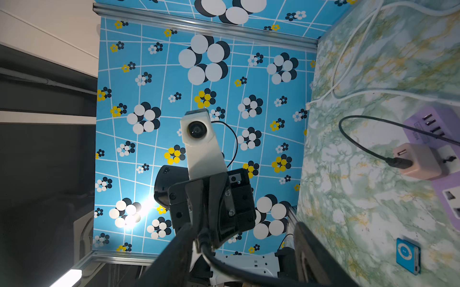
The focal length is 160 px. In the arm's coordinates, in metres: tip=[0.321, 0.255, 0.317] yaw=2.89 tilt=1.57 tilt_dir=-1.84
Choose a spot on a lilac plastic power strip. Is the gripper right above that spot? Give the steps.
Lilac plastic power strip: pixel (422, 121)
Where the gripper would land: right of the picture
Offset right in the picture ≈ 0.053 m (measured in the arm's xy plane; from this camera angle, the point appears left of the landing spot)
Offset up in the picture ≈ 0.179 m
Picture right, in the arm's axes = (cos(yaw), sin(yaw)) = (cos(2.89), sin(2.89)) = (-0.969, 0.249)
Picture up, in the arm's axes = (-sin(yaw), cos(yaw)) = (-0.249, -0.969)
Move = offset right × picture right + offset up × picture up = 0.053 × (-0.969, 0.249) + 0.179 × (-0.249, -0.969) = (-0.096, -0.160) m
Target = tip + move = (0.321, 0.255) + (-0.096, -0.160) = (0.225, 0.095) m
Length of the move = √((-0.096)² + (-0.160)²) = 0.187 m
Lined up (within 0.02 m)? 0.187 ≥ 0.02, so no
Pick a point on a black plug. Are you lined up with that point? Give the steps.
Black plug: pixel (403, 163)
Where the gripper would land: right of the picture
Offset right in the picture ≈ 0.005 m (measured in the arm's xy plane; from this camera angle, the point appears left of the landing spot)
Offset up in the picture ≈ 0.121 m
Picture right, in the arm's axes = (cos(yaw), sin(yaw)) = (cos(2.89), sin(2.89)) = (-0.969, 0.249)
Picture up, in the arm's axes = (-sin(yaw), cos(yaw)) = (-0.249, -0.969)
Move = offset right × picture right + offset up × picture up = 0.005 × (-0.969, 0.249) + 0.121 × (-0.249, -0.969) = (-0.035, -0.116) m
Target = tip + move = (0.321, 0.255) + (-0.035, -0.116) = (0.286, 0.139) m
Length of the move = √((-0.035)² + (-0.116)²) = 0.121 m
Lined up (within 0.02 m)? 0.121 ≥ 0.02, so no
